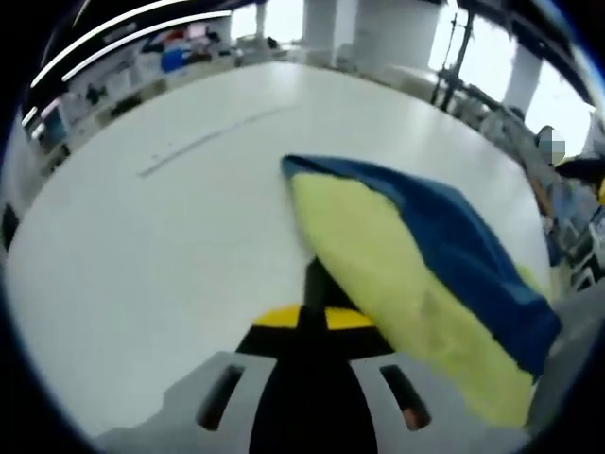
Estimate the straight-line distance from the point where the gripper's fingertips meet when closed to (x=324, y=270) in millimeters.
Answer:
22

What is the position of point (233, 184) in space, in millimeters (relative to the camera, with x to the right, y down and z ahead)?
(-79, -37, 192)

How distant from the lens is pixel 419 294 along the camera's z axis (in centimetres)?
9.0

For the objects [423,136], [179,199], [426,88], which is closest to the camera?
[179,199]

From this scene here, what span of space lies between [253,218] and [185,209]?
0.07 metres

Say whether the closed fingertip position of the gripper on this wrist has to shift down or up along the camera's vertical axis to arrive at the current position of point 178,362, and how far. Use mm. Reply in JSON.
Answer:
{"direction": "down", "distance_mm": 44}

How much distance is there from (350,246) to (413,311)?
0.180 feet

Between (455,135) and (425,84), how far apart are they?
1686mm

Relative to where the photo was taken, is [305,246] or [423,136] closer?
[305,246]

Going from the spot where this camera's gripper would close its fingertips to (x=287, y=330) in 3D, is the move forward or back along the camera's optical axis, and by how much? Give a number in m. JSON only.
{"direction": "back", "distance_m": 0.045}

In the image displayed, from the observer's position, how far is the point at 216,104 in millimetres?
350

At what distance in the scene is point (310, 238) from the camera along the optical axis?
0.454 ft

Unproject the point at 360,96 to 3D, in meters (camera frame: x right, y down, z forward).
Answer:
(0.124, -0.309, 0.421)

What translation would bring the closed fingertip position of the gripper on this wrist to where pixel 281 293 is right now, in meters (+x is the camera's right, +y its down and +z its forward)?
(-0.017, -0.002, 0.005)

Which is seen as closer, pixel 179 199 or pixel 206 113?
pixel 179 199

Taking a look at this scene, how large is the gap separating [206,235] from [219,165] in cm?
9.7

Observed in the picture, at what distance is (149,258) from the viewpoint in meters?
0.13

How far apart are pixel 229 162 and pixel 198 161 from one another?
1.74 inches

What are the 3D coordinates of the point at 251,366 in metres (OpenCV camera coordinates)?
(-0.023, 0.056, 0.061)

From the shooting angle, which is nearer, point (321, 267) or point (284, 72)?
point (321, 267)

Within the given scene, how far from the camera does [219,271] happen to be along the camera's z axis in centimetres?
13.4

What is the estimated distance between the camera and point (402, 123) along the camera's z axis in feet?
1.10

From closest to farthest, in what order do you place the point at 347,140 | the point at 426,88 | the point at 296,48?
the point at 347,140
the point at 426,88
the point at 296,48

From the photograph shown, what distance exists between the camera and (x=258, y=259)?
14.4cm

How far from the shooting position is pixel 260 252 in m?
0.15

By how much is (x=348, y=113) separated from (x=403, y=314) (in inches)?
13.74

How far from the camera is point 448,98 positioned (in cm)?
57.8
